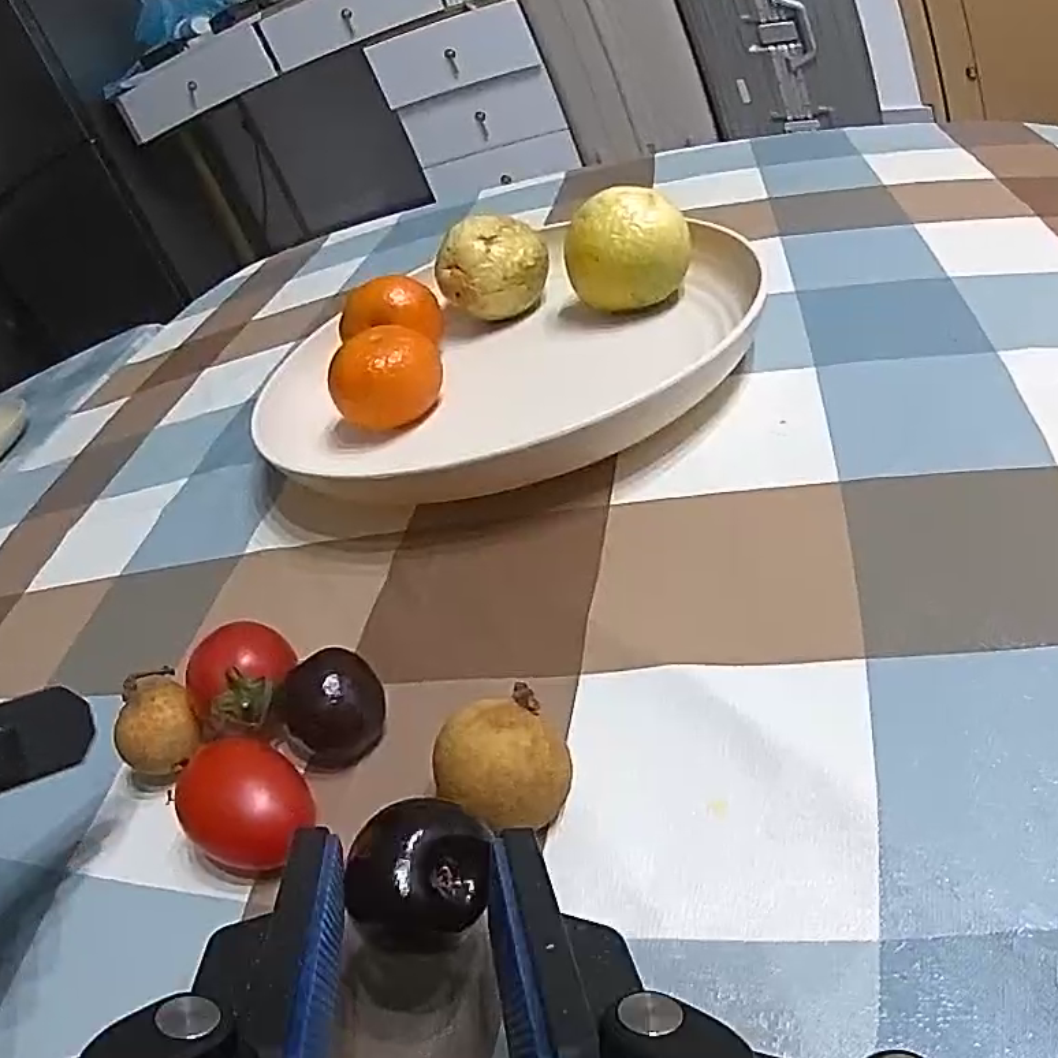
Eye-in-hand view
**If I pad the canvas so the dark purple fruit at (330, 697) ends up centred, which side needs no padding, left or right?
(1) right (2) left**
(1) right

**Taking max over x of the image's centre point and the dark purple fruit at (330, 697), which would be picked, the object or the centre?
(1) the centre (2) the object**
(1) the centre

